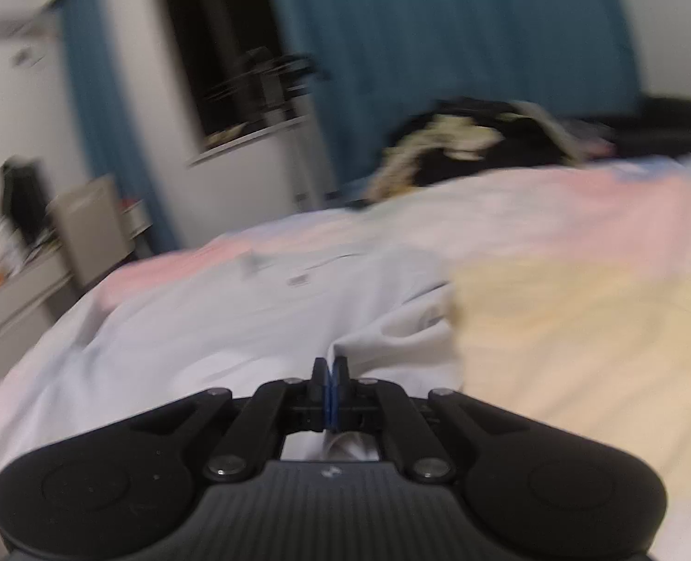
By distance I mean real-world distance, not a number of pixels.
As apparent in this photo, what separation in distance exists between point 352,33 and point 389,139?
1.711ft

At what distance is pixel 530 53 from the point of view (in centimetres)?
112.1

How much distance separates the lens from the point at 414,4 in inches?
44.22

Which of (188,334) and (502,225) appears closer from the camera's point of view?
(188,334)

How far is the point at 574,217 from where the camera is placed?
0.35 metres

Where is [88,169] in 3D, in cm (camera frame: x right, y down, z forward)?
(-154.8, -68.2, 158.5)

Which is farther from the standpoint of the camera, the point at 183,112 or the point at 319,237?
the point at 183,112

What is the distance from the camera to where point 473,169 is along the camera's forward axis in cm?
100.8

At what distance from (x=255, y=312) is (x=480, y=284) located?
8.75 inches

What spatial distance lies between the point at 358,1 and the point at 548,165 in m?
1.05

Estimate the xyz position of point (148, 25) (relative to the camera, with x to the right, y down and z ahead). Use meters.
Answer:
(-1.080, -1.447, 1.297)

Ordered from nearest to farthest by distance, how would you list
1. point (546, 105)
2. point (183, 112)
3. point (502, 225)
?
point (502, 225) < point (546, 105) < point (183, 112)

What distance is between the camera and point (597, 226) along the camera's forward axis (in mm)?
309

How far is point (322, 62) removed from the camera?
129.5 centimetres

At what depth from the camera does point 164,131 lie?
1.59m

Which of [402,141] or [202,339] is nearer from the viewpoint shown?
[202,339]

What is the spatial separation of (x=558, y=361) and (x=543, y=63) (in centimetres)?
158.9

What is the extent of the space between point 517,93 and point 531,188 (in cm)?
115.5

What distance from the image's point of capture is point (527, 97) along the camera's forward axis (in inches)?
48.48

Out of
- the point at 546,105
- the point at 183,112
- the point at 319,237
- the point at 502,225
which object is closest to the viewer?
the point at 502,225

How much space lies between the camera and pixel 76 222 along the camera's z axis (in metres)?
0.94

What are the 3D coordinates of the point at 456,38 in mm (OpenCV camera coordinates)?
(499, -1050, 1173)

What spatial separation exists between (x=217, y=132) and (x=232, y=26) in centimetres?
61.7
